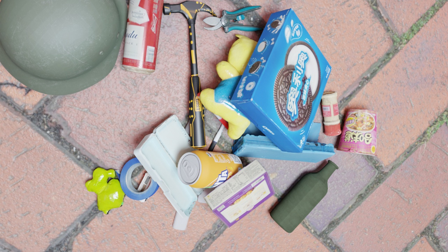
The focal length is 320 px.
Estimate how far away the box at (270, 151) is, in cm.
77.8
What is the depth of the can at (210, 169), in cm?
70.7
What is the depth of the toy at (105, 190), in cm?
71.4
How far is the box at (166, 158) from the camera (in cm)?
70.8
